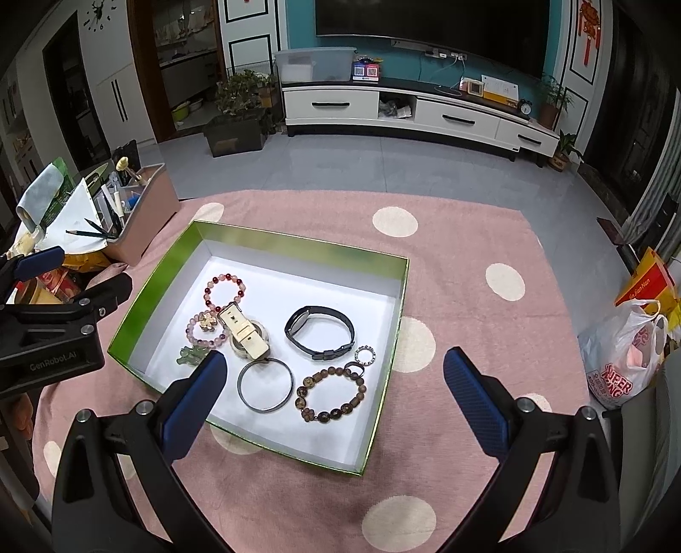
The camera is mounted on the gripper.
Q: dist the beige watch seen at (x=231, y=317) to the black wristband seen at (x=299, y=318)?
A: As the crow flies, the beige watch seen at (x=231, y=317) to the black wristband seen at (x=299, y=318) is 7.6 cm.
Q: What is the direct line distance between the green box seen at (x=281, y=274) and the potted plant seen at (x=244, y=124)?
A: The actual distance between the green box seen at (x=281, y=274) and the potted plant seen at (x=244, y=124) is close to 148.2 cm.
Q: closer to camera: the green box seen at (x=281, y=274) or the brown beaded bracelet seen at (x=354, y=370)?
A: Between the brown beaded bracelet seen at (x=354, y=370) and the green box seen at (x=281, y=274), the nearer to the camera turns out to be the brown beaded bracelet.
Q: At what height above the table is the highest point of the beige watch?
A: The top of the beige watch is 5.8 cm above the table.
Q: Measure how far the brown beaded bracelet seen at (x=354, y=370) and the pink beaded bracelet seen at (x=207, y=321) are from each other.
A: The 3D distance between the brown beaded bracelet seen at (x=354, y=370) and the pink beaded bracelet seen at (x=207, y=321) comes to 18.2 cm.
